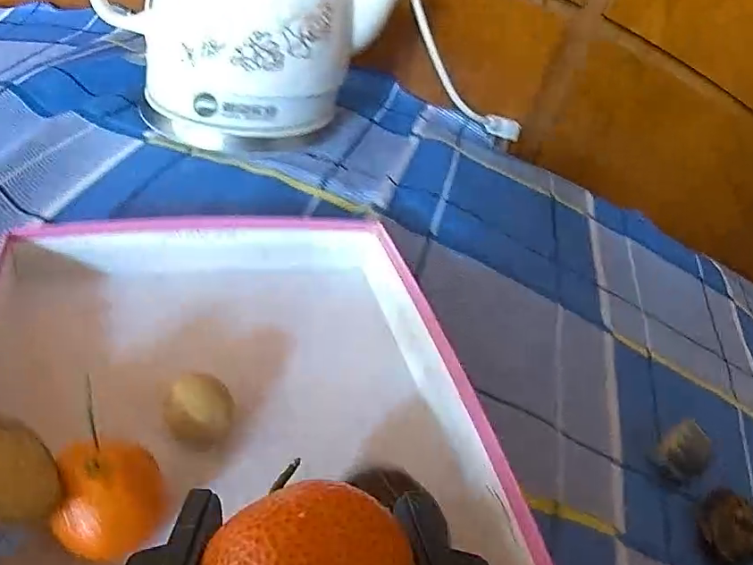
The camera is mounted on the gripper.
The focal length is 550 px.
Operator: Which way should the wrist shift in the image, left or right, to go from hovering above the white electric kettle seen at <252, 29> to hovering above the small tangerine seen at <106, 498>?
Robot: Left
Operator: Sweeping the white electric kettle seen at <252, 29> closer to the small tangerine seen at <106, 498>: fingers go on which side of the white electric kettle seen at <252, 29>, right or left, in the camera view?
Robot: Right
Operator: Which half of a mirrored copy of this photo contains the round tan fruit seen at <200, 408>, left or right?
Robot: Right
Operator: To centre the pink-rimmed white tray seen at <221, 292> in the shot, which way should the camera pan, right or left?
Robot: Left
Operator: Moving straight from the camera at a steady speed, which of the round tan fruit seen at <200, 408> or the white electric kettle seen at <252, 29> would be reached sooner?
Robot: The round tan fruit
